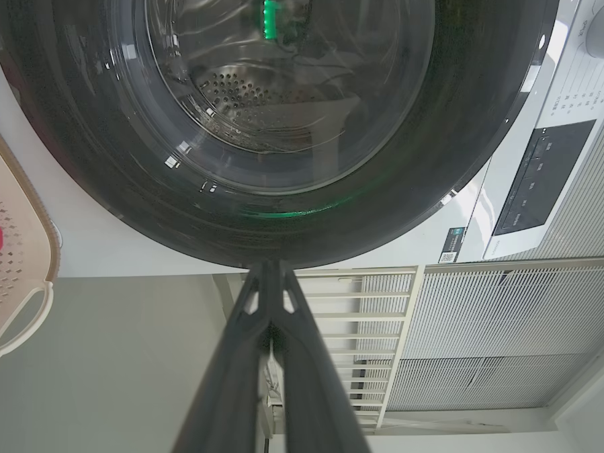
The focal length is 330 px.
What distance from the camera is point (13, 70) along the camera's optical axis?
25.4 cm

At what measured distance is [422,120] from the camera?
1.051ft

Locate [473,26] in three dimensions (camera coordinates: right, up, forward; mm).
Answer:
(135, 157, 260)

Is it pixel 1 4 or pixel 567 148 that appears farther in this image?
pixel 567 148

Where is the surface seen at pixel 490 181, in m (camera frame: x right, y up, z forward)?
(0.222, 0.054, 0.406)

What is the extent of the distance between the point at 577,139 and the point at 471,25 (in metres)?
0.217

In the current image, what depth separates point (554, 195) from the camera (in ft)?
1.403

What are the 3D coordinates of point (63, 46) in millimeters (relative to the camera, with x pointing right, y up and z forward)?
(-210, 160, 260)

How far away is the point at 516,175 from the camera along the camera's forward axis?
0.402 m

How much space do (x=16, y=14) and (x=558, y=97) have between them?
1.675 feet

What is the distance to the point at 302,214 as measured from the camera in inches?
15.18

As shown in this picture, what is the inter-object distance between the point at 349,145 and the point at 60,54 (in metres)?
0.294

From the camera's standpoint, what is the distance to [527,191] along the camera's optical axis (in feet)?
1.374

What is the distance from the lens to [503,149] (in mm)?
376

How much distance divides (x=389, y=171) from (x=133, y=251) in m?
0.360

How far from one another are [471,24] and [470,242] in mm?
290

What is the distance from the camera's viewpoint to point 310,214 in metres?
0.384

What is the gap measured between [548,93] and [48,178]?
56.3cm

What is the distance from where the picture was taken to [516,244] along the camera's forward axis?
0.477 metres

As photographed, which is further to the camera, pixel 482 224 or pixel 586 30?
pixel 482 224
